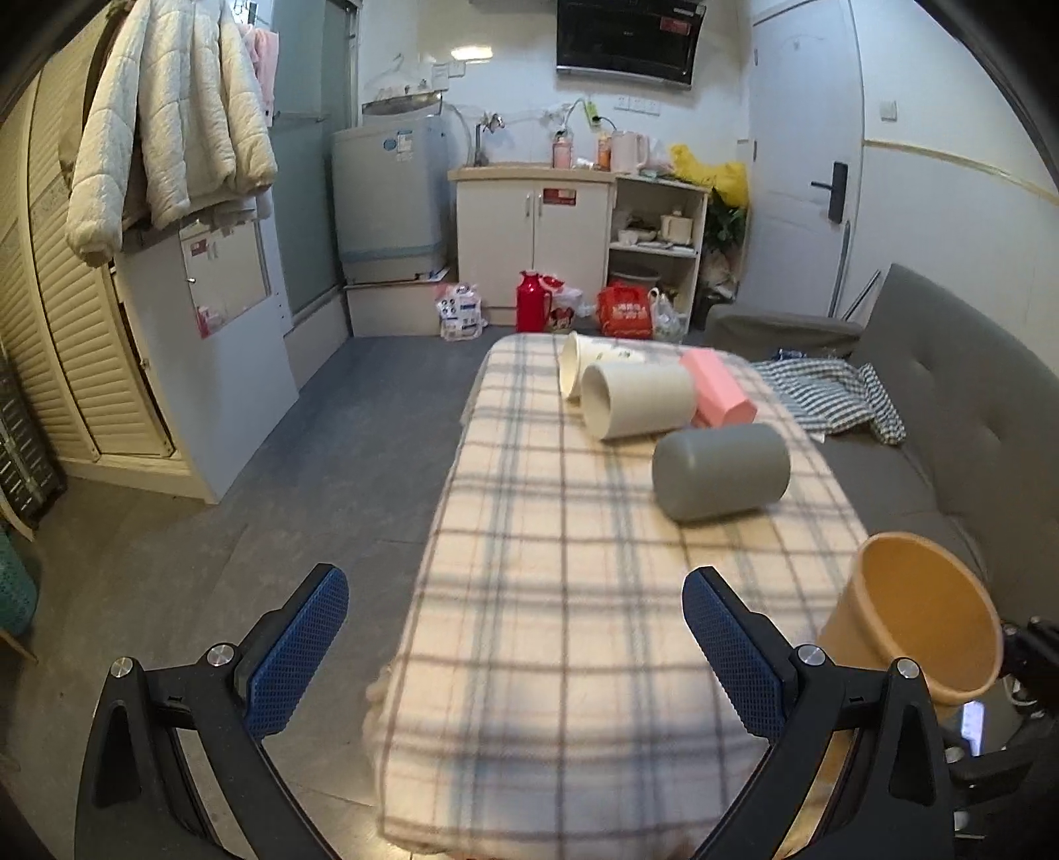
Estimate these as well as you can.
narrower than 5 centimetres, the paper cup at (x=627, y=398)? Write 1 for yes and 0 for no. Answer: 0
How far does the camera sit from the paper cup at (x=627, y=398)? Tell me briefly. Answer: 35.1 centimetres.
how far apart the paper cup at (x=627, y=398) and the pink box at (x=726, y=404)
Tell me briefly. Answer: 11.5 centimetres or so.
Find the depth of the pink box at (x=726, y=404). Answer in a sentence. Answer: It's roughly 37.0 centimetres from the lens.
